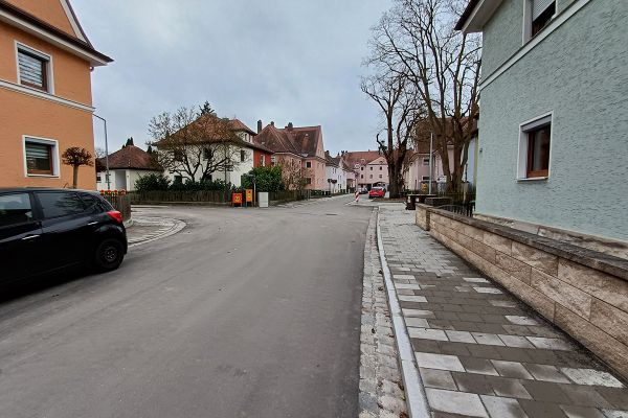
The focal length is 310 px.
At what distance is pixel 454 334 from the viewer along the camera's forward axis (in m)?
3.36

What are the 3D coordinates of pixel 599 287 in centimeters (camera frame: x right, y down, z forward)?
(258, 71, 283)

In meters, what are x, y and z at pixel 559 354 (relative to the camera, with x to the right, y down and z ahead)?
(2.30, 1.37, 2.93)

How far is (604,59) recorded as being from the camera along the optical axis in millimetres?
4918

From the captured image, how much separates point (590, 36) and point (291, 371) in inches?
271

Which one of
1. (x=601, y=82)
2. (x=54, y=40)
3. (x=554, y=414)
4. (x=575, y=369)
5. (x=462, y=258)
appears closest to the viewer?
(x=554, y=414)

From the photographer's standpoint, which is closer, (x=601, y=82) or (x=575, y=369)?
(x=575, y=369)

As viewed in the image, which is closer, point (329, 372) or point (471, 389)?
point (471, 389)

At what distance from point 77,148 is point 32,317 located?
29.8ft

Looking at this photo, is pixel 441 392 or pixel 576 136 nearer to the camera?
pixel 441 392

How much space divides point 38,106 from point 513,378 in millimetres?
14687

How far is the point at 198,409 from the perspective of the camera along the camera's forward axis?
2.38m

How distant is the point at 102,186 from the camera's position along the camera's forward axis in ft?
132

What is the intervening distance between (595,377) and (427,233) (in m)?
8.00

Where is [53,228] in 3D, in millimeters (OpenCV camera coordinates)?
(-4210, 313, 5070)

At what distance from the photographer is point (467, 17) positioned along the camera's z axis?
32.2 ft

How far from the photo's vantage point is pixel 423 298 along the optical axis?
14.7 feet

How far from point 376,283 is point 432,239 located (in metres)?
4.41

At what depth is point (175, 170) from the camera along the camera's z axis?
3002 cm

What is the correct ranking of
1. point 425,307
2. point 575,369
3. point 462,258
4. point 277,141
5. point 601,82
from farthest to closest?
point 277,141 > point 462,258 > point 601,82 > point 425,307 > point 575,369

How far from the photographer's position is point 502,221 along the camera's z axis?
8.17 metres

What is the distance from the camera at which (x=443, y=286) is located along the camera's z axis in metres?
4.97

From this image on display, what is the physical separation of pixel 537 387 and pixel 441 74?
22.4 metres
